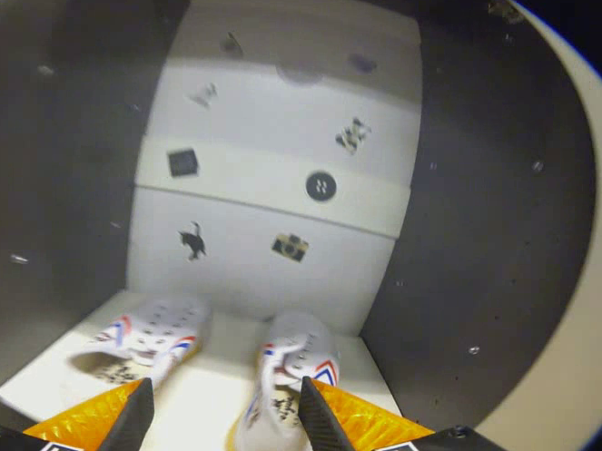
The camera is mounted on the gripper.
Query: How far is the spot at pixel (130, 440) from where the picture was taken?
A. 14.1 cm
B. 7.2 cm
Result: B
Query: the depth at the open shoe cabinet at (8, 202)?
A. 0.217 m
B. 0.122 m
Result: B
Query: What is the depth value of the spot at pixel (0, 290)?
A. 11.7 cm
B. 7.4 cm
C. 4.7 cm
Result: A
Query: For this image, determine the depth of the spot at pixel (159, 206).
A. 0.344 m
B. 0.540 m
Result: A
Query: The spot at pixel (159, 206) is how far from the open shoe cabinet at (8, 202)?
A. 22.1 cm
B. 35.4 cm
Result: A
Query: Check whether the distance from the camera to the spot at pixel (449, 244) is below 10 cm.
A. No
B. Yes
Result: A
